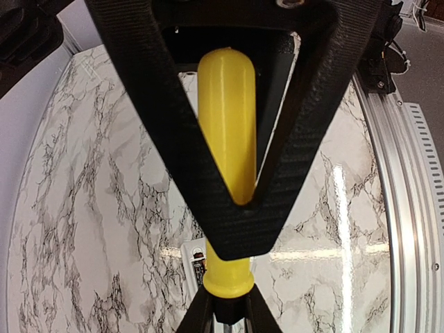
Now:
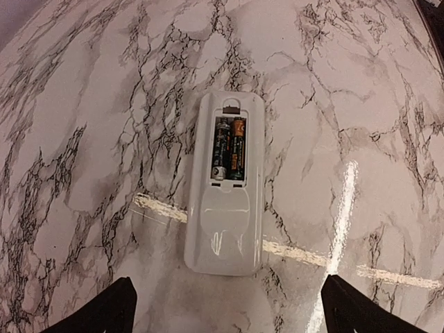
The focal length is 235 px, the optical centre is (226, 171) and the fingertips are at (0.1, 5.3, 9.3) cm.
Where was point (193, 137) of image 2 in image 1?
[184, 270]
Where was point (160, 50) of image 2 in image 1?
[141, 207]
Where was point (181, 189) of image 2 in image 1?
[188, 299]
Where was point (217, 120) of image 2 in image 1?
[192, 263]
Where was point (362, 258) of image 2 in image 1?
[302, 309]
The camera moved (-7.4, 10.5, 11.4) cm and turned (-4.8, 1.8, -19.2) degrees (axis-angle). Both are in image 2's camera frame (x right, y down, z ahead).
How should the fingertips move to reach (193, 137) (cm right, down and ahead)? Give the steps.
Same point in image 1: (184, 270)
Lens distortion: too large to triangulate
Estimated depth ~ 18.0 cm
Right of the camera = (x - centre x) * depth / focal length = (193 - 226) * 18.0 / 235 = -2.5 cm
Down from the camera = (y - centre y) * depth / focal length = (137 - 171) * 18.0 / 235 = -2.6 cm
Offset = (right, down, depth) - fingertips = (-2.5, -2.6, 18.0) - (0.1, 5.3, 9.3) = (-2.6, -7.9, 8.7) cm
Between the fingers? no
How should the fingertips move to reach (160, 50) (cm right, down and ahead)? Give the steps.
Same point in image 1: (141, 207)
Lens distortion: too large to triangulate
Estimated depth ~ 21.3 cm
Right of the camera ~ -6.8 cm
Down from the camera ~ -12.5 cm
Offset = (right, down, depth) - fingertips = (-6.8, -12.5, 21.3) - (0.1, 5.3, 9.3) = (-6.9, -17.8, 12.0) cm
Between the fingers? no
